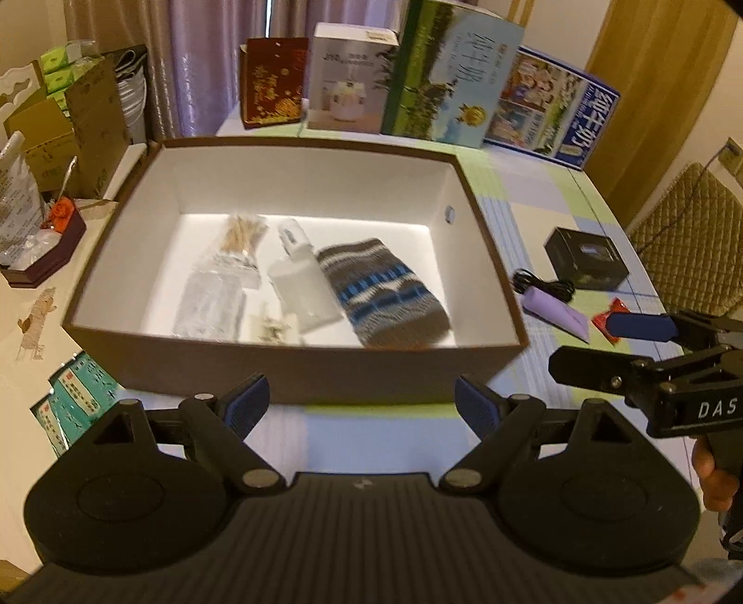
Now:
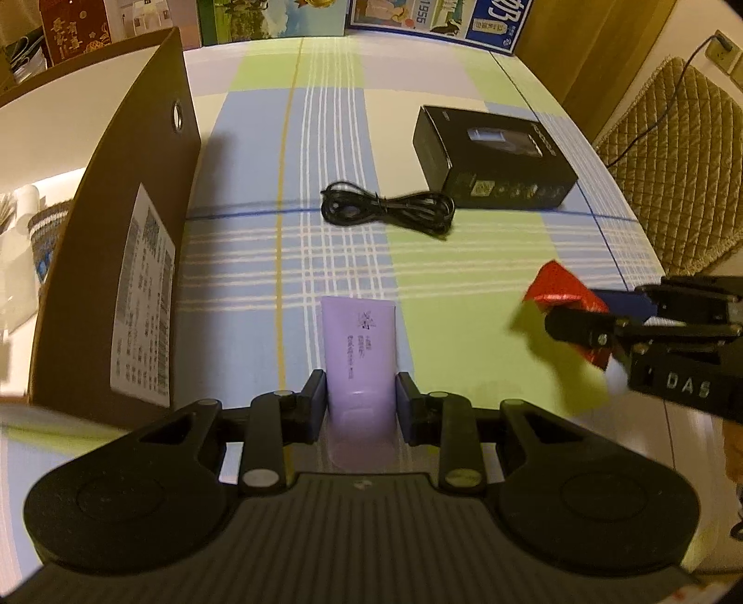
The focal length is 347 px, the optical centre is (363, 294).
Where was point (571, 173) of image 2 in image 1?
[626, 271]
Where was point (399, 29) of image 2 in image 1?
[512, 146]
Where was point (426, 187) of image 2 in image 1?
[555, 274]
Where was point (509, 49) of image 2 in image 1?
[580, 166]
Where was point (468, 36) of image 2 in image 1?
[556, 156]
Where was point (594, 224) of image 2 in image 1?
[633, 299]
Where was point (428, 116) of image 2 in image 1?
[561, 235]
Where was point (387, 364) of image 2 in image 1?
hidden
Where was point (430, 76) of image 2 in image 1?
[541, 194]
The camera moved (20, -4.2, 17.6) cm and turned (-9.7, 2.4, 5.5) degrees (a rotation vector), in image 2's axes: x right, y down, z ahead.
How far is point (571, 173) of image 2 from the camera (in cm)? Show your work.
Same point in image 1: (626, 271)
Lens distortion: too large to triangulate
Depth by eye ≈ 24.1 cm
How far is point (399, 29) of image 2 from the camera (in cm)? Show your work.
Same point in image 1: (512, 146)
Lens distortion: too large to triangulate
Depth by eye ≈ 41.3 cm
